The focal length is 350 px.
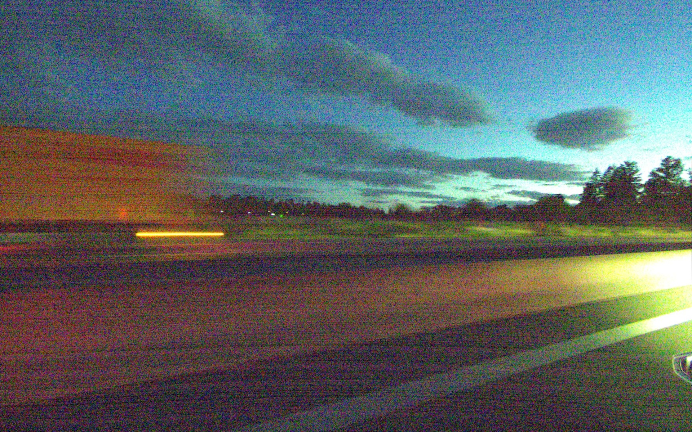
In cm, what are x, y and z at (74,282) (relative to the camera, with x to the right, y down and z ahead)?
(-354, 79, 459)

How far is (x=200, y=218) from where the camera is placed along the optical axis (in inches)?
555

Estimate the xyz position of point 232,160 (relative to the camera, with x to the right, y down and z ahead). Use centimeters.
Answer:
(-477, -231, 1458)

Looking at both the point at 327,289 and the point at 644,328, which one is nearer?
the point at 327,289

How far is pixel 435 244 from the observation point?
827 inches

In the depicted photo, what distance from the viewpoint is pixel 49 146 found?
1166 centimetres

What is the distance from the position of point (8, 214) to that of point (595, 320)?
15683mm

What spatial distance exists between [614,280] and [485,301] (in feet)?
12.9

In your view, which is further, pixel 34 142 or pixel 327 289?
pixel 34 142

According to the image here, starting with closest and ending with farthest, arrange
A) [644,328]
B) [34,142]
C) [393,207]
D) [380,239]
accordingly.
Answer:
[644,328] < [34,142] < [380,239] < [393,207]

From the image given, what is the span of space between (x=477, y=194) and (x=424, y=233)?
2256 cm

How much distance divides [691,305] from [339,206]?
1336 inches

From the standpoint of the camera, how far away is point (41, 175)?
11.6 metres

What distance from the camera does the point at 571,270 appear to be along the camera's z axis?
661 centimetres

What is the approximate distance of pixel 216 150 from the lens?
14.3 metres

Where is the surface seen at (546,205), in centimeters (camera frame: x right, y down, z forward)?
(3071, -205, 5513)

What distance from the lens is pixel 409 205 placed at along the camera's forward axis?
42.9 m

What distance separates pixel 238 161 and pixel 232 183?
0.92m

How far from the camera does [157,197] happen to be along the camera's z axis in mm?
13278

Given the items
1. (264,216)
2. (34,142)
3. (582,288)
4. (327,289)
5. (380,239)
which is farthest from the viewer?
(264,216)

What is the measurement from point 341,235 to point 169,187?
554 inches

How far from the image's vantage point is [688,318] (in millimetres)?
5560

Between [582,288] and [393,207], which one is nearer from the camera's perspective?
[582,288]
